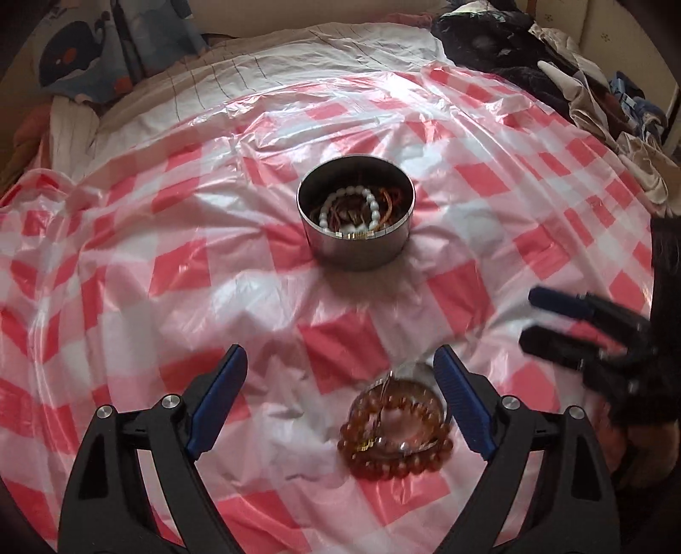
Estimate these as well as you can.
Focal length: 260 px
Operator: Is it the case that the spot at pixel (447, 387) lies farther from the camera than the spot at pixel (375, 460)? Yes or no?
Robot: no
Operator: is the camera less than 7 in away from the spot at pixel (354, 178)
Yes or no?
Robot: no
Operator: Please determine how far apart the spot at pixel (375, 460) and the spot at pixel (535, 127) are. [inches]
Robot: 22.6
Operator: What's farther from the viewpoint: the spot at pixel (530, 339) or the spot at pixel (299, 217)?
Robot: spot at pixel (299, 217)
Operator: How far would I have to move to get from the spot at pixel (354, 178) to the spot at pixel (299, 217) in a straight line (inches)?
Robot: 2.6
